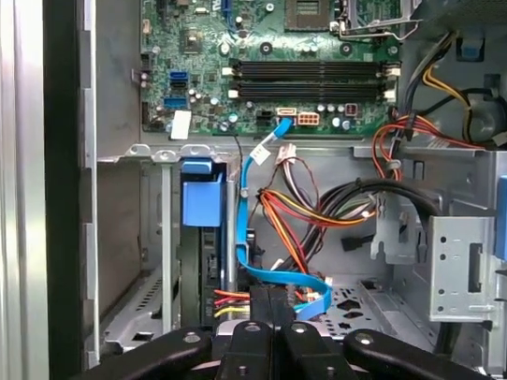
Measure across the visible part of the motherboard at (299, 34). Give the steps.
True span ≈ 23.2 cm
Endpoints: (141, 34), (396, 34)
Apparent span = 396 − 141 = 255 px
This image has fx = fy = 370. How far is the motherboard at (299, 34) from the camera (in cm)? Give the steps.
Depth = focal length × true span / apparent span = 370 × 23.2 / 255 = 33.7 cm
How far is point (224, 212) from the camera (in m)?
0.226
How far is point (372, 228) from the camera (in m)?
0.363
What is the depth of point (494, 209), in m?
0.204
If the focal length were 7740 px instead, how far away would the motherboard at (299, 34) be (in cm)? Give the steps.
Depth = focal length × true span / apparent span = 7740 × 23.2 / 255 = 704.2 cm
